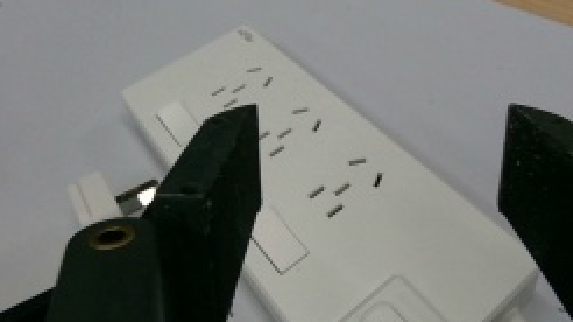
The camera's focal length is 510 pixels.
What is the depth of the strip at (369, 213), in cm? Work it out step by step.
Real span ≈ 8.5 cm
Opposite edges: (261, 296), (428, 169)
Apparent span = sqrt((428 - 261)^2 + (296 - 169)^2) = 210 px
Depth = focal length * real span / apparent span = 510 * 8.5 / 210 = 20.6 cm
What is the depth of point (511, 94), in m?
0.276
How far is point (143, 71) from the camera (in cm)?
33.0
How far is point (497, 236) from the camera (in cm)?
19.2
